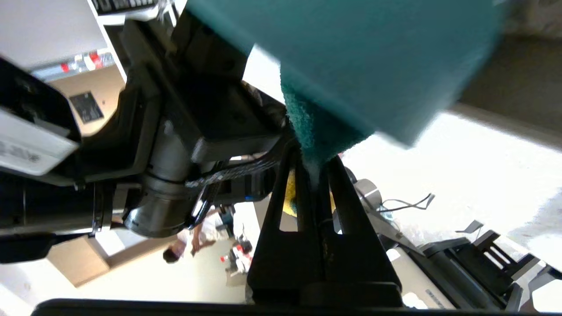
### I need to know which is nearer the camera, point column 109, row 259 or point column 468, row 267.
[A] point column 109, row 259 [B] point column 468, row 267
[B] point column 468, row 267

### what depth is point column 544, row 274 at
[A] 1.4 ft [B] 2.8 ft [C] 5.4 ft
[B] 2.8 ft

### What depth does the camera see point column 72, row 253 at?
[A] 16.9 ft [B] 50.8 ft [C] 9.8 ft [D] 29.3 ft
[C] 9.8 ft

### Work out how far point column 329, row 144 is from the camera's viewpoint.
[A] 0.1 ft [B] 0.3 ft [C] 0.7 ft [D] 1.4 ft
[B] 0.3 ft

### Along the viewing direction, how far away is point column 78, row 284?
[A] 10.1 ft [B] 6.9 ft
[A] 10.1 ft

